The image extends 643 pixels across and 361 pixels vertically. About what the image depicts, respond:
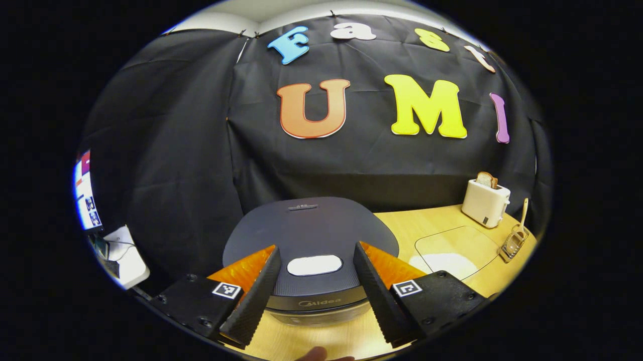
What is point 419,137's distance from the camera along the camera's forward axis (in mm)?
487

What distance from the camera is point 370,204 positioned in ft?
2.031

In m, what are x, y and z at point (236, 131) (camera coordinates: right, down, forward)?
(-0.402, -0.279, 0.652)

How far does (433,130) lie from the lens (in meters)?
0.455

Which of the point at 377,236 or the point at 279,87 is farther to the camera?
the point at 279,87

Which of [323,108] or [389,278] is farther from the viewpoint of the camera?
[323,108]

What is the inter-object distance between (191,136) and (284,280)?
750 mm

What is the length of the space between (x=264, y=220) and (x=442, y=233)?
523mm

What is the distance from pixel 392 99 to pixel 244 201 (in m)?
0.864

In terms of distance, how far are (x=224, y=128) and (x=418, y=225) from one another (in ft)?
3.169

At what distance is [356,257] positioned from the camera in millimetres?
132

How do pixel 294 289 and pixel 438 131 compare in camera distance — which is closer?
pixel 294 289

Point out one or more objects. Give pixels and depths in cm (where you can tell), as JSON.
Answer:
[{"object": "white oval button", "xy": [315, 264], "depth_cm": 13.5}, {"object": "dark grey rice cooker", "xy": [309, 235], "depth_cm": 18.3}, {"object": "clear rice container", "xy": [514, 244]}]

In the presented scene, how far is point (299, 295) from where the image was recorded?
0.099 meters

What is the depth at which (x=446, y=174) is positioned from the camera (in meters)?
0.489

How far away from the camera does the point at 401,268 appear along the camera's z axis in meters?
0.089

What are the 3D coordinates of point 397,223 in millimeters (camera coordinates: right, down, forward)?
(271, 166, 503)

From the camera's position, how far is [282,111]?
61.1 cm
